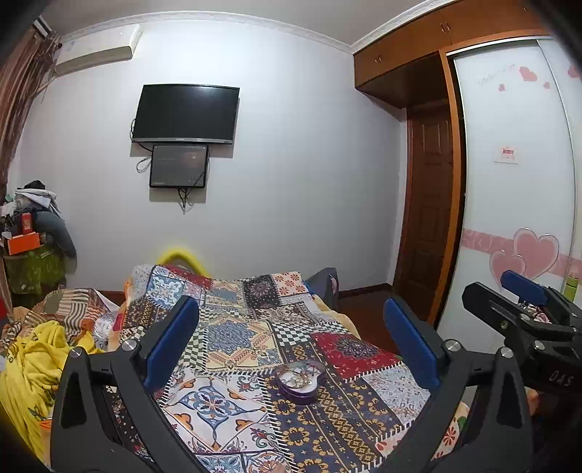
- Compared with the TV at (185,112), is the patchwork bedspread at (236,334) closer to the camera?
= Yes
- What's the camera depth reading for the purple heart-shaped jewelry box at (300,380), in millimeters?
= 358
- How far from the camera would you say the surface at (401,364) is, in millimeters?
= 400
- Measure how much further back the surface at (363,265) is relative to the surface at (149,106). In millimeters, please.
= 1020
